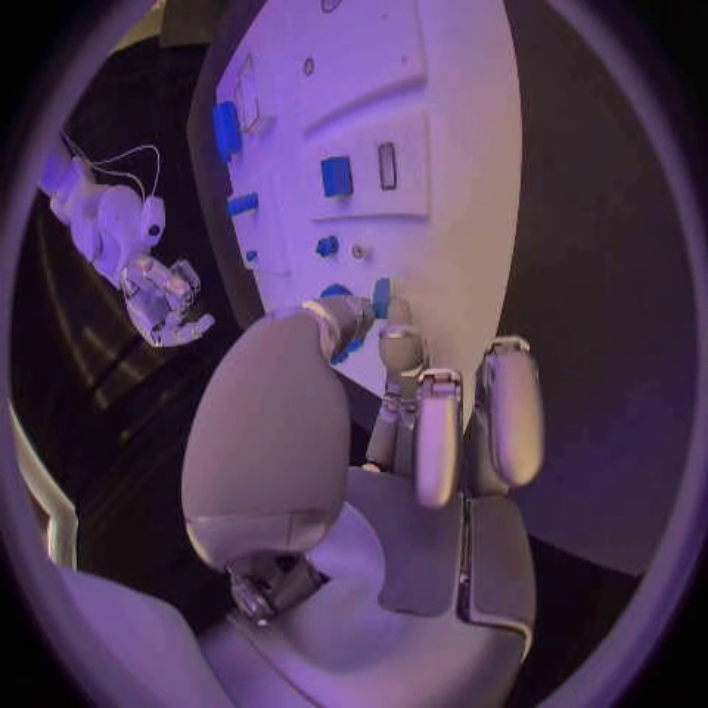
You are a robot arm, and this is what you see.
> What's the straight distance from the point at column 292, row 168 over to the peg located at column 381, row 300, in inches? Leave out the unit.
5.6
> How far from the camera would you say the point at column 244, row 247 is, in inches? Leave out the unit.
11.6
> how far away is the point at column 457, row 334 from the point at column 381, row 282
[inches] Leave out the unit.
2.7
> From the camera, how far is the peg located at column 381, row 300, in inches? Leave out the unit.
5.5
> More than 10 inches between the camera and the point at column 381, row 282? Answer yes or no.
no
